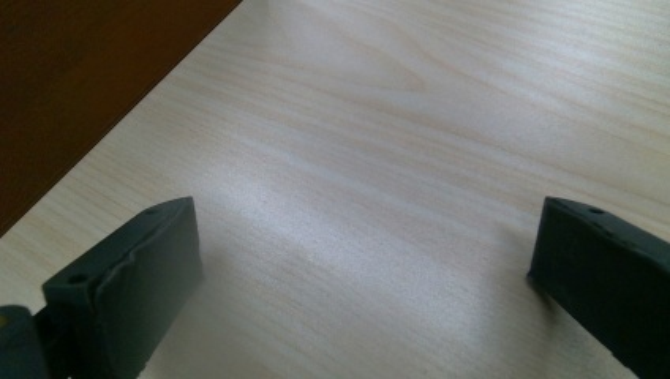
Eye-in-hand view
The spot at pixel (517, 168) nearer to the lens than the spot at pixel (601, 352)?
No.
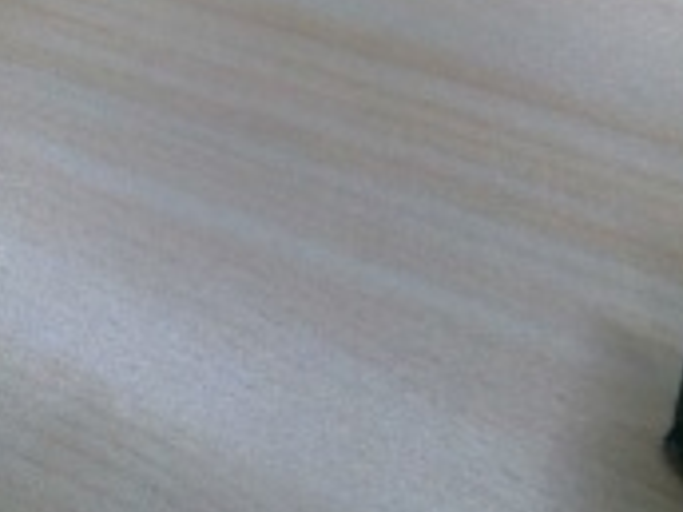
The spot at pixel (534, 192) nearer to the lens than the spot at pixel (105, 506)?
No.
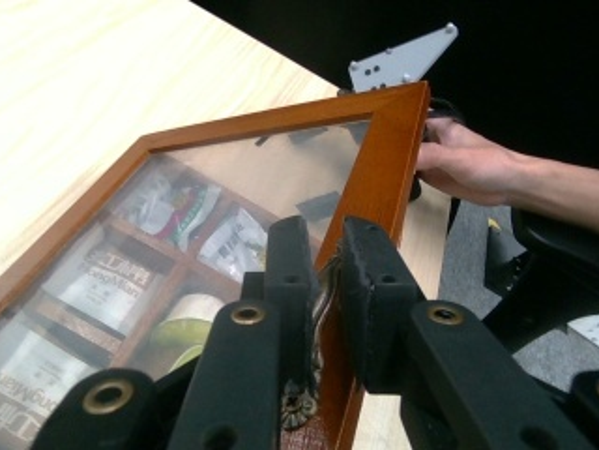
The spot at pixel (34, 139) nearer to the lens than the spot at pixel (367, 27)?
Yes.
